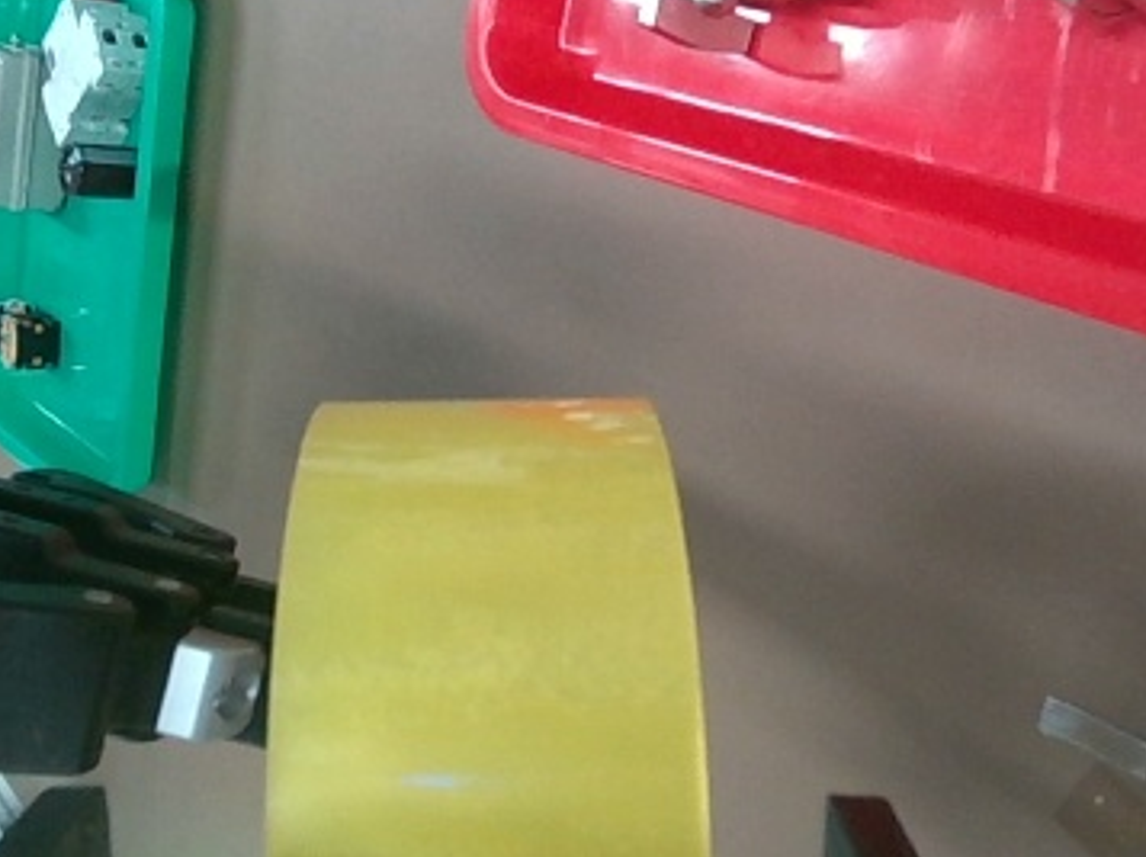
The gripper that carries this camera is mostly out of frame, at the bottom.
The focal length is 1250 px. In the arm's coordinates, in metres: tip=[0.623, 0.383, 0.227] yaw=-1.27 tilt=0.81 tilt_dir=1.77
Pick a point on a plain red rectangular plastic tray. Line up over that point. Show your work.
Plain red rectangular plastic tray: pixel (999, 136)
Spot straight below the gripper: (481, 826)
Offset right in the image: about -0.040 m (as if seen from straight overhead; perspective puts the point's pixel right of the landing spot)
Offset up in the image: about 0.116 m
Image right, in the arm's axes = (cos(yaw), sin(yaw)) = (cos(-1.27), sin(-1.27)) = (0.296, -0.955)
Image up, in the arm's axes = (-sin(yaw), cos(yaw)) = (0.955, 0.296)
Move = offset right * image right + offset up * image up = -0.040 * (0.296, -0.955) + 0.116 * (0.955, 0.296) = (0.099, 0.073) m
Goal = tip + move = (0.623, 0.383) + (0.099, 0.073) = (0.722, 0.456) m
Distance to move = sqrt(0.099^2 + 0.073^2) = 0.123 m
Lined up before moving (within 0.02 m)? 0.123 >= 0.02, so no
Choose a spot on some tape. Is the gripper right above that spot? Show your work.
Tape: pixel (486, 723)
Spot straight below the gripper: (481, 826)
Offset right in the image: about 0.006 m
Offset up in the image: about 0.015 m
Image right, in the arm's axes = (cos(yaw), sin(yaw)) = (cos(-1.27), sin(-1.27)) = (0.296, -0.955)
Image up, in the arm's axes = (-sin(yaw), cos(yaw)) = (0.955, 0.296)
Move = offset right * image right + offset up * image up = 0.006 * (0.296, -0.955) + 0.015 * (0.955, 0.296) = (0.016, -0.001) m
Goal = tip + move = (0.623, 0.383) + (0.016, -0.001) = (0.639, 0.382) m
Distance to move = sqrt(0.016^2 + (-0.001)^2) = 0.016 m
Lined up (within 0.02 m)? 0.016 < 0.02, so yes
